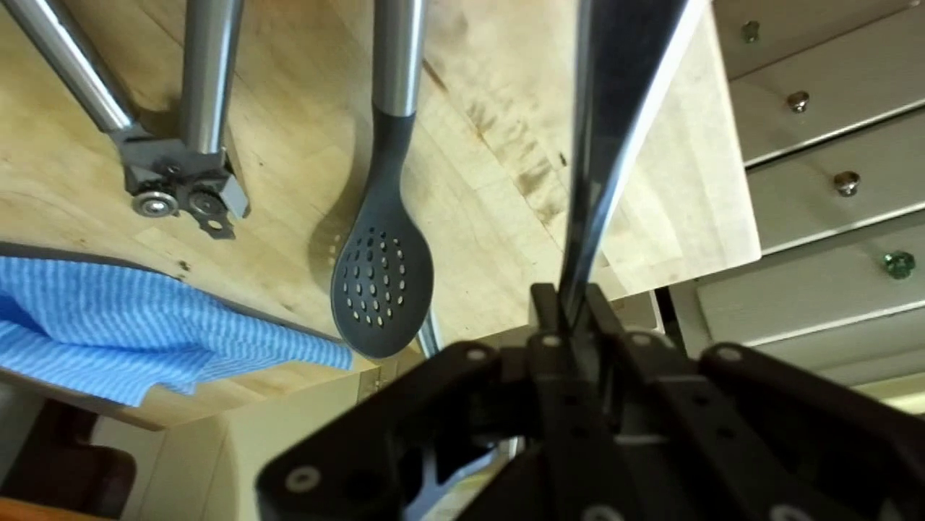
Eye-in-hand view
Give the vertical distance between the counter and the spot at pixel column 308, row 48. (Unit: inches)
0.0
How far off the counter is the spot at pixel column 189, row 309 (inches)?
0.9
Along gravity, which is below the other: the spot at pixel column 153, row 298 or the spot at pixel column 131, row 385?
spot at pixel column 153, row 298
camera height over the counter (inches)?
8.7
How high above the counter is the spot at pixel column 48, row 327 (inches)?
1.3
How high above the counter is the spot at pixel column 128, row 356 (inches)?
1.3
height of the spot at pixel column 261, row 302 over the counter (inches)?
0.0
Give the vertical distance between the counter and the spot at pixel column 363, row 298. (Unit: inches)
1.1
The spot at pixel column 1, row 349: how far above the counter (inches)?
1.8
